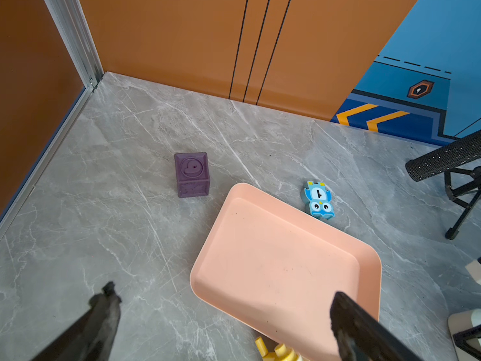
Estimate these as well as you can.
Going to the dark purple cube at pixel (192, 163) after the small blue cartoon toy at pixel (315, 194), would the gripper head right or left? Left
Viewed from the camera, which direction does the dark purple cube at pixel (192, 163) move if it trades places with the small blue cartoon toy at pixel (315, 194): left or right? Right
